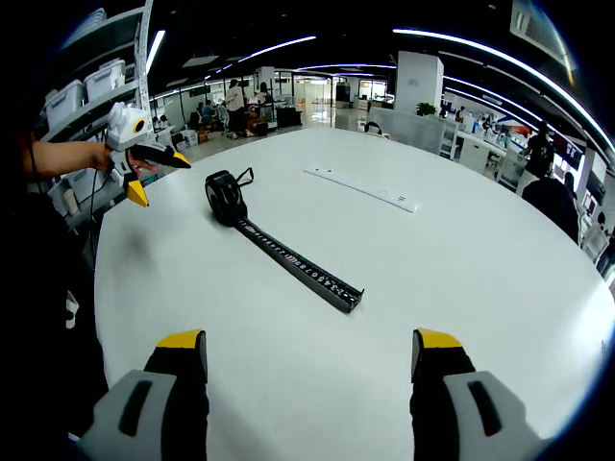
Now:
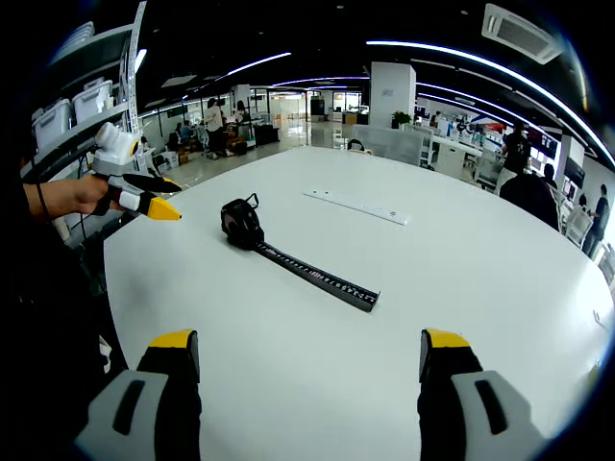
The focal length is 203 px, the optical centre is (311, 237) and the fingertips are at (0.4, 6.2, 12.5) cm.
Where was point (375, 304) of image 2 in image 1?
[356, 304]
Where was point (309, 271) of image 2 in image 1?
[286, 254]
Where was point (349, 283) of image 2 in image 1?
[328, 274]
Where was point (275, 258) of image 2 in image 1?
[253, 237]
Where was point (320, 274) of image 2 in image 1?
[297, 259]
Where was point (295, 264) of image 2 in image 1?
[272, 245]
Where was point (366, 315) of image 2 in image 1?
[344, 316]
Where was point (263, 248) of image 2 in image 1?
[243, 225]
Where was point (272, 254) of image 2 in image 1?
[250, 232]
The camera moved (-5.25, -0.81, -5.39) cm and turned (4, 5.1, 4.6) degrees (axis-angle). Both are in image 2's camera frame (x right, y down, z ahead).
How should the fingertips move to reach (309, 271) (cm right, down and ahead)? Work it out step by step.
Match in image 1: (286, 254)
Lens distortion: small
Corrected for the turn = (286, 254) rotated by (-4, -5.1, -4.6) degrees = (269, 271)
Shift in x = 269 − 309 = -40 px
Pixels from centre = 269 − 311 = -42 px
Depth = (focal length × move right − pixels from centre × move ahead) ÷ shift = (203 × (-5.25) − (-42) × (-5.39)) ÷ (-40) = (-1065.75 − 226.38) ÷ (-40) = -1292.13 ÷ (-40) = 32.3 cm
Right of the camera = (x − centre x) × depth ÷ focal length = (309 − 311) × 32.3 ÷ 203 = -0.3 cm
Down from the camera = (y − centre y) × depth ÷ focal length = (271 − 237) × 32.3 ÷ 203 = 5.4 cm
Offset = (right, down, depth) − fingertips = (-0.3, 5.4, 32.3) − (0.4, 6.2, 12.5) = (-0.7, -0.8, 19.8) cm
Between the fingers? no
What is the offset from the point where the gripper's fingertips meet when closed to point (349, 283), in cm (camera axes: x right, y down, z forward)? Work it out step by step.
Match in image 1: (328, 274)
Lens distortion: small
Corrected for the turn = (328, 274) rotated by (-4, -5.1, -4.6) degrees = (314, 288)
Shift in x = 314 − 349 = -35 px
Pixels from centre = 314 − 311 = 3 px
Depth = (focal length × move right − pixels from centre × move ahead) ÷ shift = (203 × (-5.25) − 3 × (-5.39)) ÷ (-35) = (-1065.75 − (-16.17)) ÷ (-35) = -1049.58 ÷ (-35) = 30.0 cm
Right of the camera ≈ 5.8 cm
Down from the camera ≈ 7.1 cm
Offset = (right, down, depth) − fingertips = (5.8, 7.1, 30.0) − (0.4, 6.2, 12.5) = (5.4, 0.9, 17.5) cm
Between the fingers? no
